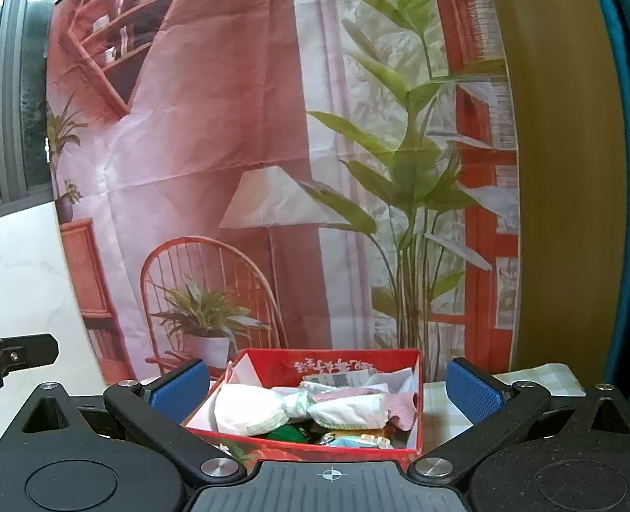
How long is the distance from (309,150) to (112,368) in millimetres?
931

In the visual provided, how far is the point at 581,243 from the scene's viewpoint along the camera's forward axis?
0.584m

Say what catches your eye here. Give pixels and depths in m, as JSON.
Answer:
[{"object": "pink striped cloth", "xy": [401, 410], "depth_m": 0.423}, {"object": "red box", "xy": [325, 451], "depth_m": 0.358}]

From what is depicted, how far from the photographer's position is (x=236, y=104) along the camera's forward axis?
2.272 ft

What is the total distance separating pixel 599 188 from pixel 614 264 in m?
0.162

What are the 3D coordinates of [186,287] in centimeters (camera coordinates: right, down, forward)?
(-31.2, 7.5, 84.7)

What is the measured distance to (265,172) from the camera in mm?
713

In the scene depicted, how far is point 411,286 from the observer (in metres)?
0.686

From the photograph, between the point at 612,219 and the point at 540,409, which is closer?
the point at 540,409

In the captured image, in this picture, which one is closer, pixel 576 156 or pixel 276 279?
pixel 576 156

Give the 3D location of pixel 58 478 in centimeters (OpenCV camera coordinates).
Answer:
(-4.5, 3.7, 4.2)

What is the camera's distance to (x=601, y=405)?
65mm

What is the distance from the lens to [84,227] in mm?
902

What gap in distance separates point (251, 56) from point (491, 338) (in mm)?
747

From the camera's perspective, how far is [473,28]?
0.526 metres

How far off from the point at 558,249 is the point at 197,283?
31.25 inches

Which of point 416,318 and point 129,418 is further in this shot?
point 416,318

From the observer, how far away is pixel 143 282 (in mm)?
887
